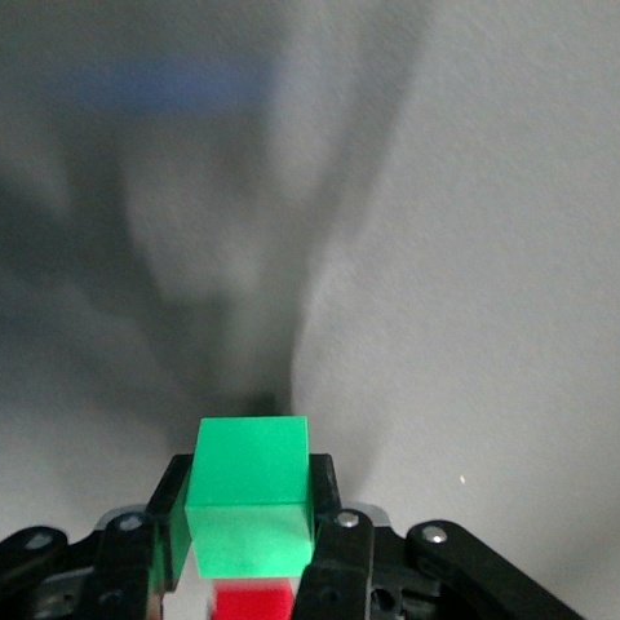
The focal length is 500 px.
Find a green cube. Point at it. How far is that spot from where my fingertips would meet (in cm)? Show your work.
Where the fingertips would meet: at (252, 504), depth ≈ 16.4 cm
Green cube: at (247, 503), depth ≈ 13.5 cm
Forward = object depth - fingertip depth = 13.5 - 16.4 = -2.9 cm
Right of the fingertips ≈ 0.0 cm
Down from the fingertips ≈ -1.2 cm
Distance = √(forward² + right² + down²) = √((-2.9)² + 0.0² + (-1.2)²) = 3.1 cm
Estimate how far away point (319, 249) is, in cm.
15.7
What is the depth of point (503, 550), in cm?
27.8
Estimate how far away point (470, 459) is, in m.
0.228
